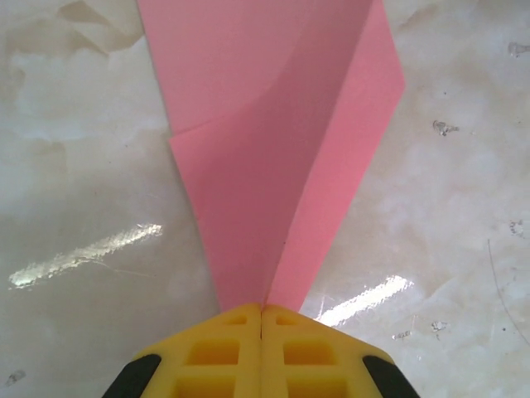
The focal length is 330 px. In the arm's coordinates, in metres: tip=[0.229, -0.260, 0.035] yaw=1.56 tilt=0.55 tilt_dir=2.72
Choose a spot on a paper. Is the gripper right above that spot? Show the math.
Paper: pixel (273, 149)
Spot straight below the gripper: (246, 299)
Gap right in the image ≈ 0.009 m
Gap up in the image ≈ 0.054 m
Image right, in the arm's axes = (cos(yaw), sin(yaw)) = (cos(1.56), sin(1.56)) = (0.011, 1.000)
Image up, in the arm's axes = (-sin(yaw), cos(yaw)) = (-1.000, 0.011)
Move = gap right × image right + gap up × image up = 0.009 × (0.011, 1.000) + 0.054 × (-1.000, 0.011) = (-0.054, 0.010) m
Target = tip + move = (0.229, -0.260) + (-0.054, 0.010) = (0.175, -0.250) m
Distance to move = √((-0.054)² + 0.010²) = 0.055 m
Lined up (within 0.02 m)? 0.055 ≥ 0.02, so no
